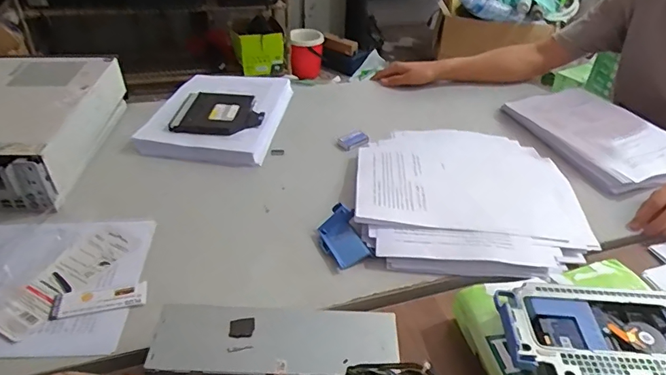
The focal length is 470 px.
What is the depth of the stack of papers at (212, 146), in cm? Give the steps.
Opposite edges: (132, 135), (272, 141)
Real span ~ 27.7 cm
Span in pixels = sqrt((272 - 132)**2 + (141 - 135)**2) = 140 px
Distance = focal length * real span / span in pixels = 470 * 27.7 / 140 = 93.0 cm
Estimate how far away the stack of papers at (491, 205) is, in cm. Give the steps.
Opposite edges: (354, 214), (588, 220)
Real span ~ 36.2 cm
Span in pixels = sqrt((588 - 354)**2 + (220 - 214)**2) = 234 px
Distance = focal length * real span / span in pixels = 470 * 36.2 / 234 = 72.7 cm
